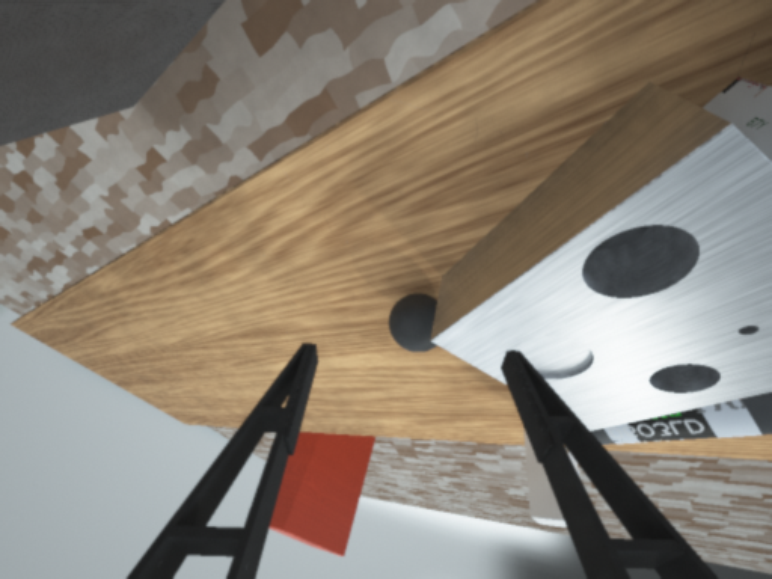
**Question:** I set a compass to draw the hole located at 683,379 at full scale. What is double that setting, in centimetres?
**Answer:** about 3.4 cm

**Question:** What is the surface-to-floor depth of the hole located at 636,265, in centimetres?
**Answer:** about 4.5 cm

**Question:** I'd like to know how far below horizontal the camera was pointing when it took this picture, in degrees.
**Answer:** about 44°

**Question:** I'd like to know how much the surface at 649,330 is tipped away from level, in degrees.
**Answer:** about 0°

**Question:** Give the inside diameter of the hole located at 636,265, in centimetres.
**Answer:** about 4.5 cm

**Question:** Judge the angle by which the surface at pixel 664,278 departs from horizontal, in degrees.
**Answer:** about 90°

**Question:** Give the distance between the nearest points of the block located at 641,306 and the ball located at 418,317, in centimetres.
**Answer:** about 1.3 cm

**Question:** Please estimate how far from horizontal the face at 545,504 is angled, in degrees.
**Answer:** about 90°

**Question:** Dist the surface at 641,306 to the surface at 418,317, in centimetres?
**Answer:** about 14.9 cm

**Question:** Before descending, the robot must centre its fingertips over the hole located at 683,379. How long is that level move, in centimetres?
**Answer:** about 18.4 cm

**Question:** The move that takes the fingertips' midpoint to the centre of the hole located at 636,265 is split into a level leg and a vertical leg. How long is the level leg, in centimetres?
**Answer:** about 9.6 cm

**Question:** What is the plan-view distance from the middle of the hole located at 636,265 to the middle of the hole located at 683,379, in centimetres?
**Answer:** about 10.4 cm

